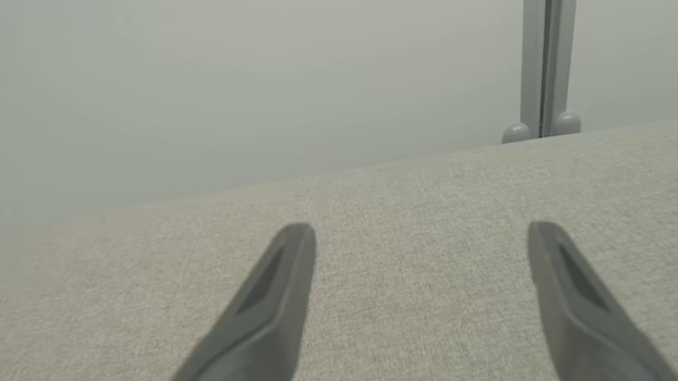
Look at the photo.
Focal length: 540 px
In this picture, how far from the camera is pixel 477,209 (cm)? 29.3 cm
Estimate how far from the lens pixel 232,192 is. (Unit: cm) 39.3 cm
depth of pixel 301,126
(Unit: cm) 66.3 cm
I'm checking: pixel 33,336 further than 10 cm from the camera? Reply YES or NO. YES
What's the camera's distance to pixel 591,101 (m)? 0.692 m
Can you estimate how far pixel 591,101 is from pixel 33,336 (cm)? 66.8 cm
